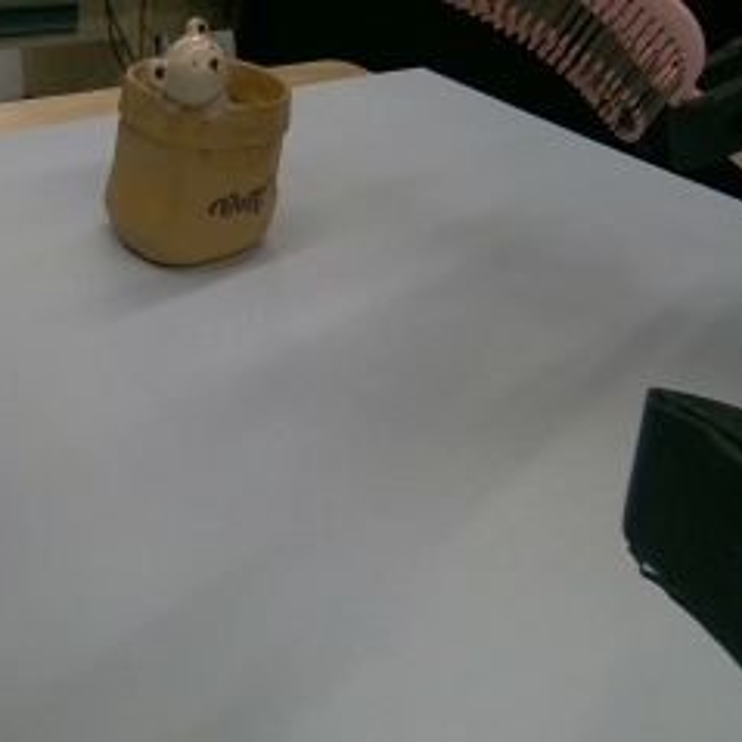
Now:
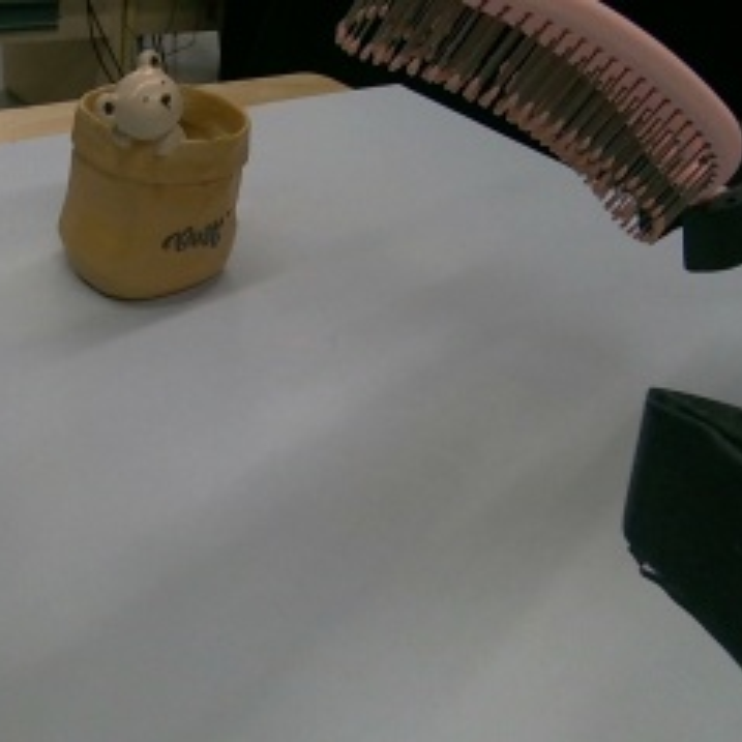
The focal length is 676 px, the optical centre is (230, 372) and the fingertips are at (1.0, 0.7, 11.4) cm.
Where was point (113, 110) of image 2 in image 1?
[163, 75]
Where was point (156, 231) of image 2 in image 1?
[202, 196]
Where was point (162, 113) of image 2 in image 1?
[211, 77]
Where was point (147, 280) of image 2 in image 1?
[193, 246]
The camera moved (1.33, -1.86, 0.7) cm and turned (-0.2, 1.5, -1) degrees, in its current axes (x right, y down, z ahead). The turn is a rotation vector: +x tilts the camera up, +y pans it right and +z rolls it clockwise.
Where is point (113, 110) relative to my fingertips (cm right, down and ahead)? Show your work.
Match in image 1: (163, 75)
Lens distortion: small
With the camera's turn undone = (163, 75) rotated by (0.2, -1.5, 1) degrees = (150, 70)
Shift in y = 70 − 110 = -40 px
Pixels from centre = 70 − 372 = -302 px
Depth = (focal length × move down − pixels from centre × move ahead) ÷ shift = (676 × (-1.86) − (-302) × 0.7) ÷ (-40) = (-1257.36 − (-211.4)) ÷ (-40) = -1045.96 ÷ (-40) = 26.1 cm
Right of the camera = (x − centre x) × depth ÷ focal length = (113 − 230) × 26.1 ÷ 676 = -4.5 cm
Down from the camera = (y − centre y) × depth ÷ focal length = (110 − 372) × 26.1 ÷ 676 = -10.1 cm
From the fingertips = (right, down, depth) − fingertips = (-4.5, -10.1, 26.1) − (1.0, 0.7, 11.4) = (-5.5, -10.8, 14.7) cm
Between the fingers? no
